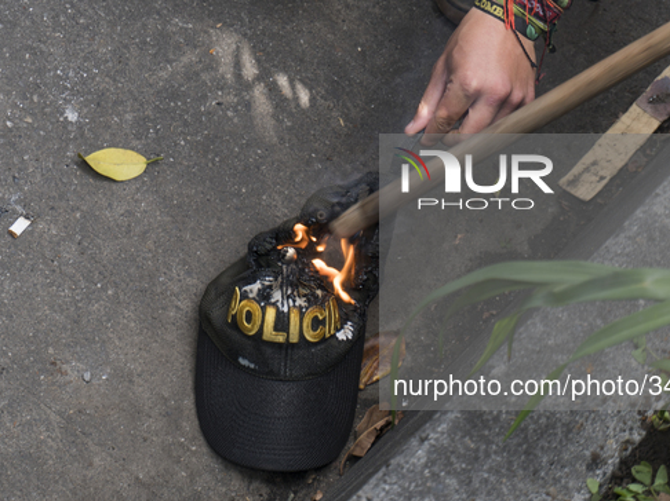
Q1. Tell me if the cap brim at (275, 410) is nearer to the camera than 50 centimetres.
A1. No

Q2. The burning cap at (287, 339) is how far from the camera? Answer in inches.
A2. 31.7 inches

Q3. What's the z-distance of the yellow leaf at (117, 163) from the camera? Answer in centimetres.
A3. 90.3 centimetres

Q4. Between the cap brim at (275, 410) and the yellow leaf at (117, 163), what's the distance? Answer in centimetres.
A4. 32.2 centimetres

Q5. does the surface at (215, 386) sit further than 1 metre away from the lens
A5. No

